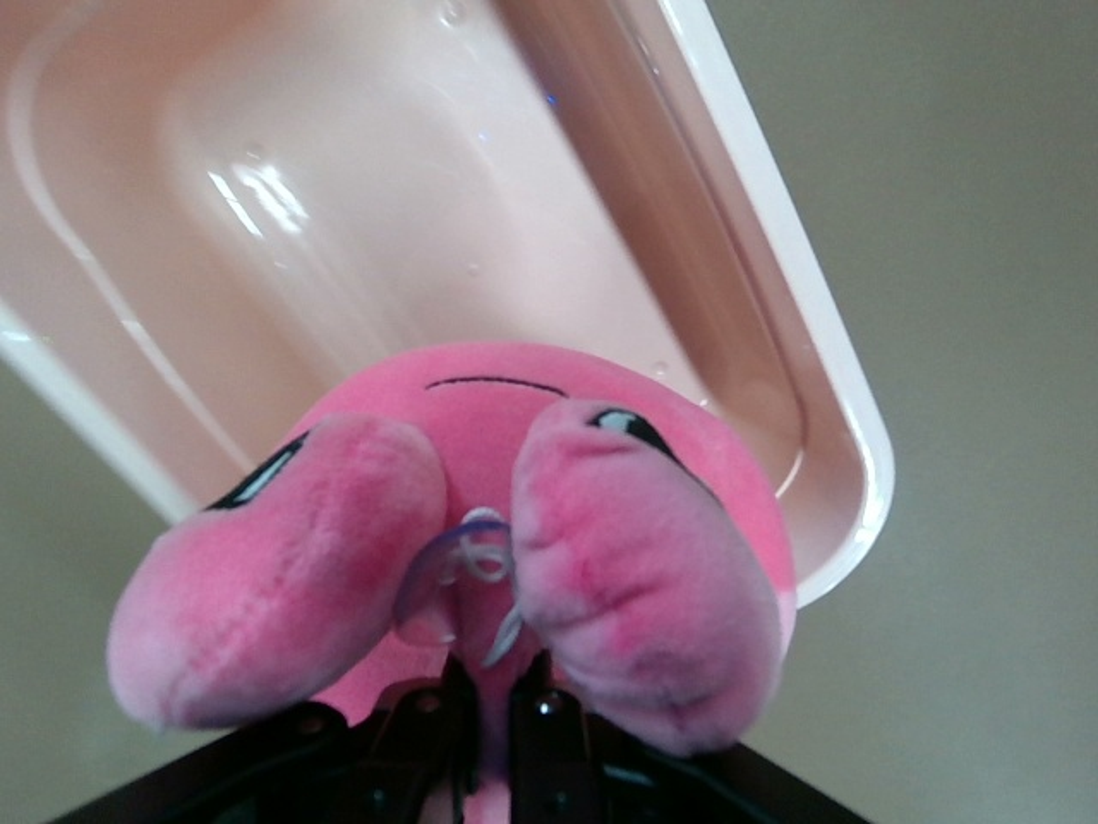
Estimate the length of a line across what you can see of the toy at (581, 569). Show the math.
Actual size ≈ 11.7 cm
Edges: (196, 514), (793, 600)
Size in the image = sqrt((793 - 196)^2 + (600 - 514)^2) = 603 px
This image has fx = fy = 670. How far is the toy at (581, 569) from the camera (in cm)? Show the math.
Distance = focal length * actual size / size in the image = 670 * 11.7 / 603 = 13.0 cm
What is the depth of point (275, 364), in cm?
34.9
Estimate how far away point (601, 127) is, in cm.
30.9
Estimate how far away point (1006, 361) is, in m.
0.390
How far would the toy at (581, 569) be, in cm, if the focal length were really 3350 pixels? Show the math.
Distance = focal length * actual size / size in the image = 3350 * 11.7 / 603 = 65.0 cm
